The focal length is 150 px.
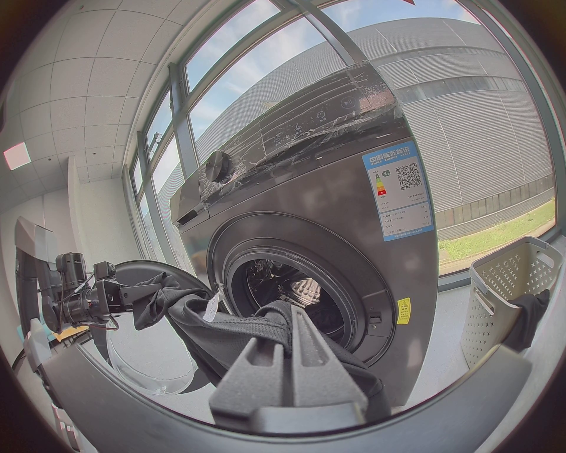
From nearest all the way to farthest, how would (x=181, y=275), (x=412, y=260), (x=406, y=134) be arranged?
(x=406, y=134) < (x=412, y=260) < (x=181, y=275)

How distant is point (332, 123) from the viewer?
6.27 inches

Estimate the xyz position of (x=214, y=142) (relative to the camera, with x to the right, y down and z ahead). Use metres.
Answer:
(-0.635, -0.761, 1.220)

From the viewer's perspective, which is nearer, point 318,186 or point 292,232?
point 318,186

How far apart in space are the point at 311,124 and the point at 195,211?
1.035 feet

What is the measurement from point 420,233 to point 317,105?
8.23 inches

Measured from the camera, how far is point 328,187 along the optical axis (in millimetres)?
191

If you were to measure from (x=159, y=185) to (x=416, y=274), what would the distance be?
2860 mm

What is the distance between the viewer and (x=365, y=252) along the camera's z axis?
191 millimetres

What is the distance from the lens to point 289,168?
208 millimetres

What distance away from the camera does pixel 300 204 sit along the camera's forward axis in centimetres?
21.7

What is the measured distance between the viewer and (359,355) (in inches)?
9.52

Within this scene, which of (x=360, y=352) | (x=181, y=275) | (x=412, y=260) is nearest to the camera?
(x=412, y=260)

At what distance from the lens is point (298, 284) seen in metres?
0.64

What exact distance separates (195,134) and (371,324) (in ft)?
6.27

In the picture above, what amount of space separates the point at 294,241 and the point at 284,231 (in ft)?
0.08

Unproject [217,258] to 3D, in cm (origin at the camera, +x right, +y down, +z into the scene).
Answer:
(-16.5, 8.0, 36.2)

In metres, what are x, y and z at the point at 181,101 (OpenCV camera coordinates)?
(-1.139, -1.388, 1.196)

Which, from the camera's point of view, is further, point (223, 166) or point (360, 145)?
point (223, 166)

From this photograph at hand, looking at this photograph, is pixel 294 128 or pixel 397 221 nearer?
pixel 397 221

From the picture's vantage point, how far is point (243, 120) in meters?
1.03

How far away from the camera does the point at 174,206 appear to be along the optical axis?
0.40 metres

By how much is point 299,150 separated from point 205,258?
358 mm
